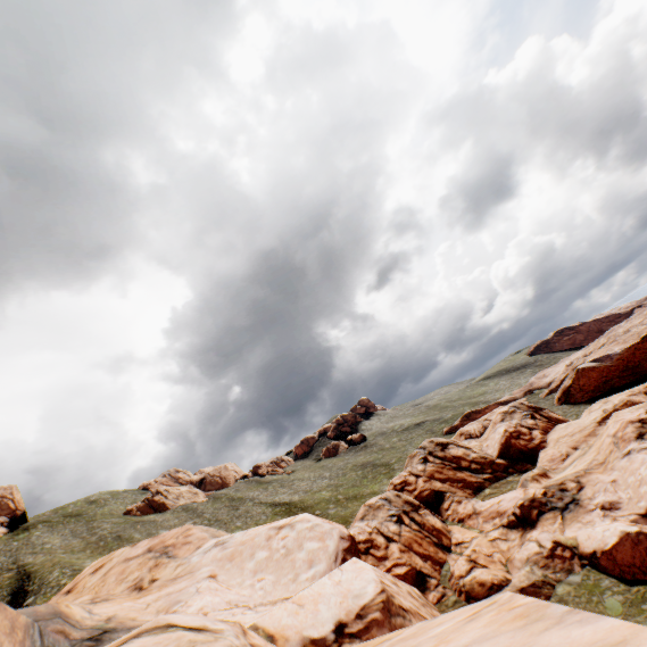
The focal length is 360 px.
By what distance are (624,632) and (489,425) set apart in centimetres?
6827

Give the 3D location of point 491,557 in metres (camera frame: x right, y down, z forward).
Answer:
(15.10, 21.36, 32.68)

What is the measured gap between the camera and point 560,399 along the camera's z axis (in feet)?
220

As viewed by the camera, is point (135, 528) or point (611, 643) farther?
point (135, 528)

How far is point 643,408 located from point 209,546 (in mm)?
41359

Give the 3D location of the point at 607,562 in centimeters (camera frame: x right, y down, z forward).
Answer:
(2058, 1754, 2669)

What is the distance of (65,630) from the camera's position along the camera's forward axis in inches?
455

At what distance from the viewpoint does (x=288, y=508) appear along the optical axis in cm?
6395

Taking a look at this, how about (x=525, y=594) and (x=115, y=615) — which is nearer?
(x=115, y=615)

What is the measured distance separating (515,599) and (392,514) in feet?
132

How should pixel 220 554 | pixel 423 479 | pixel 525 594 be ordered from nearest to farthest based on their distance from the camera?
pixel 220 554, pixel 525 594, pixel 423 479

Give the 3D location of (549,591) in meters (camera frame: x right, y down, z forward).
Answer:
(16.73, 20.11, 26.98)

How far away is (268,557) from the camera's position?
17.2m

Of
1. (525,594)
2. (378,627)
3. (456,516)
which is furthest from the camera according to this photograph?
(456,516)

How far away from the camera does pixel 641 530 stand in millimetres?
26532

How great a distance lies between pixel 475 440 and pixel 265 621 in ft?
205

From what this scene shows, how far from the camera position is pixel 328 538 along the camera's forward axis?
17509 mm

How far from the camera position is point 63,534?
228 ft

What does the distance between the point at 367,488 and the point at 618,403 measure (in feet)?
128

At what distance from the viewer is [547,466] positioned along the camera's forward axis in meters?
45.4

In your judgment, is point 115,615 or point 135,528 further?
point 135,528

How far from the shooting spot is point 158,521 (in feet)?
237

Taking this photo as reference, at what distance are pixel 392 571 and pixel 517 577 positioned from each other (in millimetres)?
10145
